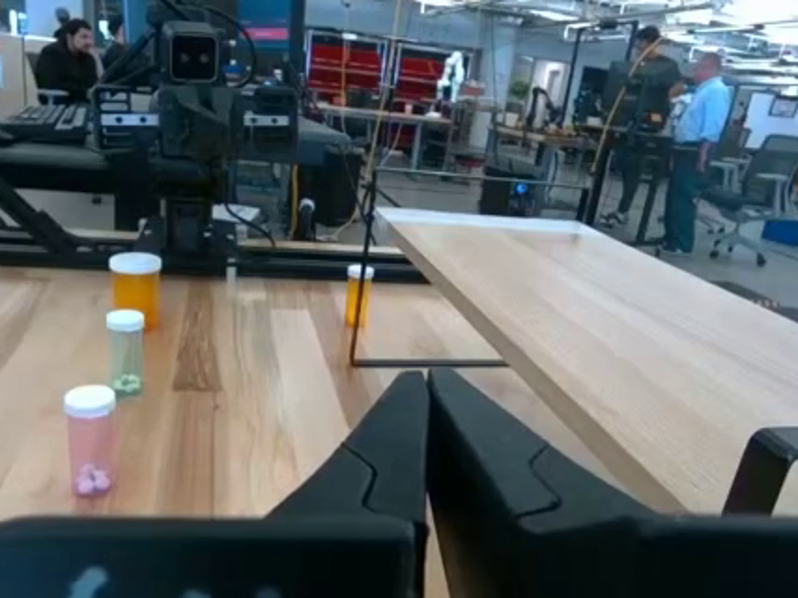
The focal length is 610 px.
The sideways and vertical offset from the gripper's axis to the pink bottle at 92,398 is 16.7 cm to the left and 11.9 cm down.
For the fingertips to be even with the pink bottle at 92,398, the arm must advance 20.1 cm.
